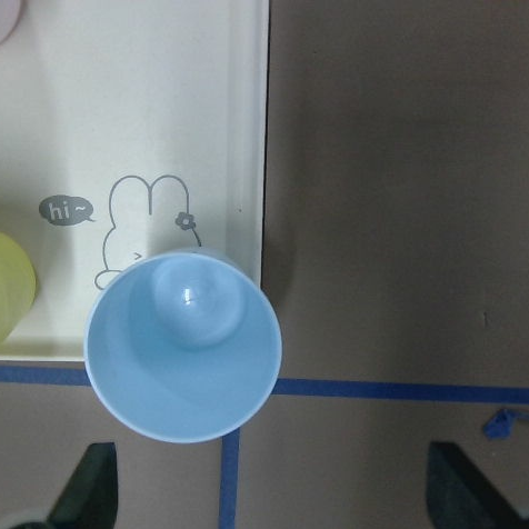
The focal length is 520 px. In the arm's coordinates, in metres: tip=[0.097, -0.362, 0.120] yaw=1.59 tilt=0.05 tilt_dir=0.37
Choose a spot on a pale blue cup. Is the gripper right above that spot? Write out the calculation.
Pale blue cup: pixel (183, 336)
Going straight down, the gripper lands at: (267, 396)
Gap right in the picture ≈ -0.040 m
Gap up in the picture ≈ 0.002 m
Picture right, in the arm's axes = (cos(yaw), sin(yaw)) = (cos(1.59), sin(1.59)) = (-0.019, 1.000)
Picture up, in the arm's axes = (-sin(yaw), cos(yaw)) = (-1.000, -0.019)
Move = gap right × picture right + gap up × picture up = -0.040 × (-0.019, 1.000) + 0.002 × (-1.000, -0.019) = (-0.001, -0.040) m
Target = tip + move = (0.097, -0.362) + (-0.001, -0.040) = (0.096, -0.402) m
Distance to move = √((-0.001)² + (-0.040)²) = 0.040 m
Lined up (within 0.02 m)? 0.040 ≥ 0.02, so no
